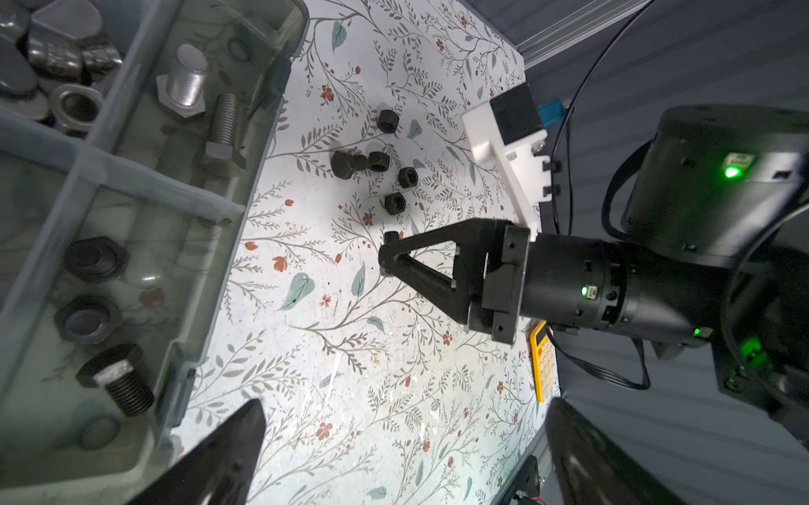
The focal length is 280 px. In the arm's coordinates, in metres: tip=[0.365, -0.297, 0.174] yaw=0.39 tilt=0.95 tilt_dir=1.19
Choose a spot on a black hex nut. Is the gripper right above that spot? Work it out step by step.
Black hex nut: at (97, 260)
Where the gripper would land: (249, 354)
Error right in the picture ≈ -0.080 m
Error up in the picture ≈ 0.055 m
Picture right, in the arm's axes = (cos(yaw), sin(yaw)) = (cos(0.39), sin(0.39)) = (0.925, 0.380)
Picture up, in the arm's axes = (-sin(yaw), cos(yaw)) = (-0.380, 0.925)
Move = error right × picture right + error up × picture up = -0.080 × (0.925, 0.380) + 0.055 × (-0.380, 0.925) = (-0.095, 0.020) m
Goal = tip + move = (0.365, -0.297) + (-0.095, 0.020) = (0.270, -0.277) m
Length of the move = √((-0.095)² + 0.020²) = 0.097 m
Lined up (within 0.02 m)? 0.097 ≥ 0.02, so no
